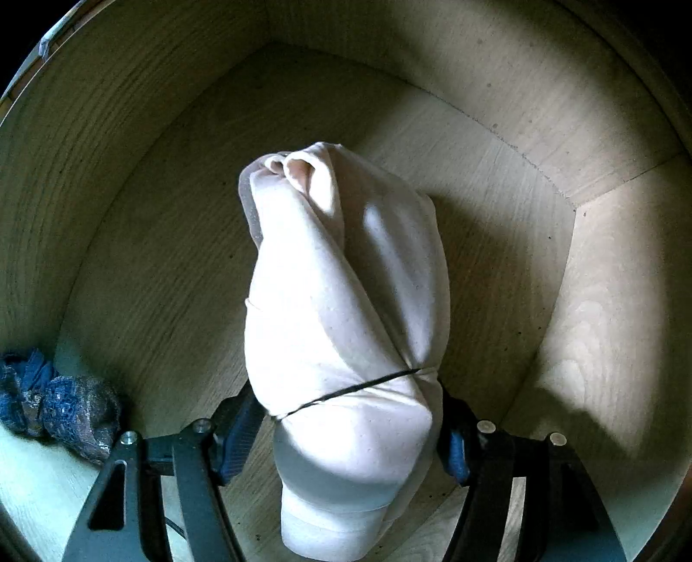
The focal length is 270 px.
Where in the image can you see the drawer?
(584, 346)

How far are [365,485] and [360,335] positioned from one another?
51 millimetres

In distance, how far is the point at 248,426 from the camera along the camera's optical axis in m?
0.085

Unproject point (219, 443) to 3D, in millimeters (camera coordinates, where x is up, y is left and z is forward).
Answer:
(-46, 40, 69)

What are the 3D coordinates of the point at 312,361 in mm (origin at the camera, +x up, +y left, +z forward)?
(-20, 10, 82)

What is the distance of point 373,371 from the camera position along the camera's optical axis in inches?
3.15

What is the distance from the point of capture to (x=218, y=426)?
2.97 inches

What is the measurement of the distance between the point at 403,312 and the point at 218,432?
2.94 inches

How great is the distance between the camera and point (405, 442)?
0.250 feet

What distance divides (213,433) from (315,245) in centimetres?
7.0

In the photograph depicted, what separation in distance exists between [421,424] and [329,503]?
4.3 centimetres

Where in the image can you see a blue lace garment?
(61,407)

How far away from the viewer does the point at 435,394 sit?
0.087 meters

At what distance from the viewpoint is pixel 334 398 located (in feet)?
0.263

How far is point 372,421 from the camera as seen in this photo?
0.076 m

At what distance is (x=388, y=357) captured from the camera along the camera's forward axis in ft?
0.269
